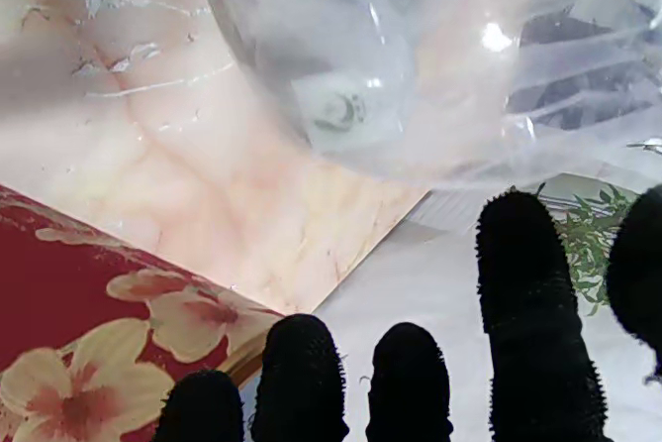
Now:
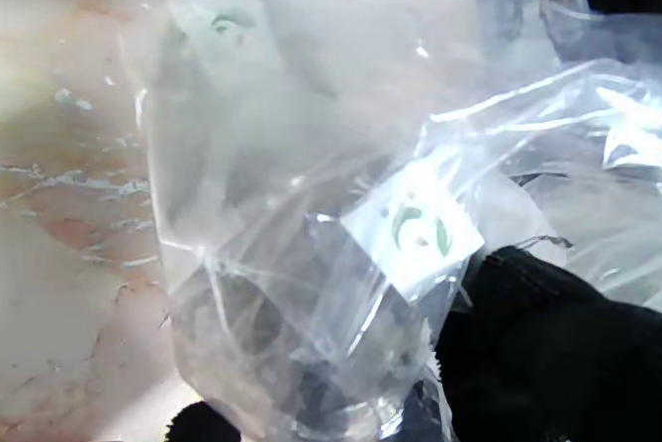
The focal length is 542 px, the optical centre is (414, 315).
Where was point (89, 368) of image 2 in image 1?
out of view
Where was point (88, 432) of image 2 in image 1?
out of view
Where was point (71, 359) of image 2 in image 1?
out of view
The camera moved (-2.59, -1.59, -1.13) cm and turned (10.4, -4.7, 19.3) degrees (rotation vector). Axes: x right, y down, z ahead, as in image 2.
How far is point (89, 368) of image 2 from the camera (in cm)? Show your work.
In image 1: out of view, so can't triangulate
Depth by eye ≈ 26.0 cm
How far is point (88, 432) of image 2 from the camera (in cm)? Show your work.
In image 1: out of view, so can't triangulate
Depth by eye ≈ 25.9 cm
